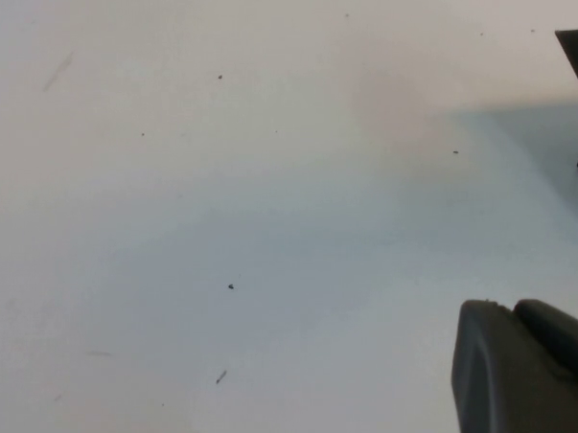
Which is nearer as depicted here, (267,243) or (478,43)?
(267,243)

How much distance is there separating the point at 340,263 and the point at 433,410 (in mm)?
95

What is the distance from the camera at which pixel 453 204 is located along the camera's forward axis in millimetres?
347

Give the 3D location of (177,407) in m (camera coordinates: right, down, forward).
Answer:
(-0.051, 0.088, 0.266)

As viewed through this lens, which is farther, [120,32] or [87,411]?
[120,32]

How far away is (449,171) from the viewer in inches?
14.48

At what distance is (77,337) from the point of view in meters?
0.300

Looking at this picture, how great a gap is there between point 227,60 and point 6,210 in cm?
21.9

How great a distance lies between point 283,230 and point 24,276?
152 millimetres

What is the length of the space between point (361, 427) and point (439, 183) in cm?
16.9

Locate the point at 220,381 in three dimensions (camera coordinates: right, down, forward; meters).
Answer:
(-0.032, 0.078, 0.273)

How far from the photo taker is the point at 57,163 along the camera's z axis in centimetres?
41.1

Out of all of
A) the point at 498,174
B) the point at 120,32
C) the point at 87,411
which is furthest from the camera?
the point at 120,32

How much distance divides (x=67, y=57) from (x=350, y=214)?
0.325 m

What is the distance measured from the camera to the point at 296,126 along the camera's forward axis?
41.8cm

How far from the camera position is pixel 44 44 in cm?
54.7

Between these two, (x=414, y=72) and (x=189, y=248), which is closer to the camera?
(x=189, y=248)

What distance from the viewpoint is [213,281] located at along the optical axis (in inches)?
12.59

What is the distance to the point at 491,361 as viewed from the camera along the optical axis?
0.087m

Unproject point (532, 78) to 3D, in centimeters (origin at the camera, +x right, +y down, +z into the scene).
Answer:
(18.0, -10.2, 43.5)

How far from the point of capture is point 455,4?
20.95 inches

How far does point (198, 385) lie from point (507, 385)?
0.216 m

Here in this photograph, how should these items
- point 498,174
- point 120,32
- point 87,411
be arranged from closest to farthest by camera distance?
point 87,411, point 498,174, point 120,32
